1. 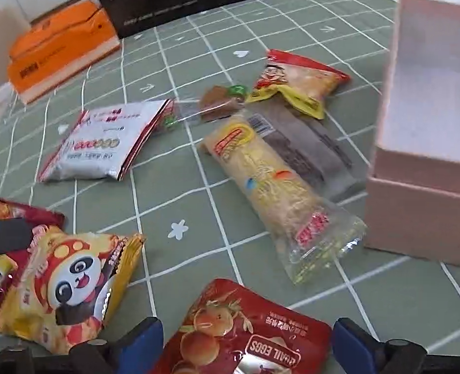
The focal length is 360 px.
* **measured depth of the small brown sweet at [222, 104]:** 28 centimeters
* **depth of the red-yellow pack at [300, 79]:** 27 centimeters
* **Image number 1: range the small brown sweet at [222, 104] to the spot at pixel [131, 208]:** 11 centimeters
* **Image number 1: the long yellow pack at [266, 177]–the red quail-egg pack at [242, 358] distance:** 10 centimeters
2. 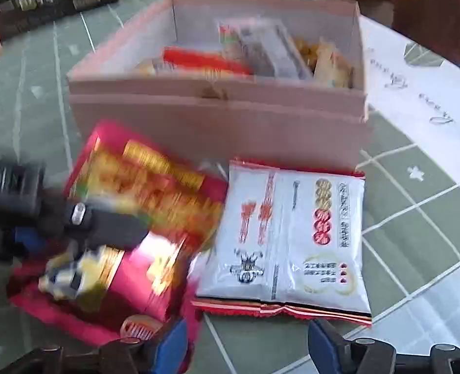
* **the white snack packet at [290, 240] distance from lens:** 19 centimeters
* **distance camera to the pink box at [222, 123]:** 23 centimeters
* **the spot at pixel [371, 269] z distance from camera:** 19 centimeters
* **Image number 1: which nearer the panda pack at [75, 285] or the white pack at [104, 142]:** the panda pack
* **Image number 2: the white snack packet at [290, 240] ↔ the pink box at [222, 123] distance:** 9 centimeters
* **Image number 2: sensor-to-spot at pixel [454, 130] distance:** 28 centimeters
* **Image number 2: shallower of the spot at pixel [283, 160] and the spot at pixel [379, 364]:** the spot at pixel [379, 364]
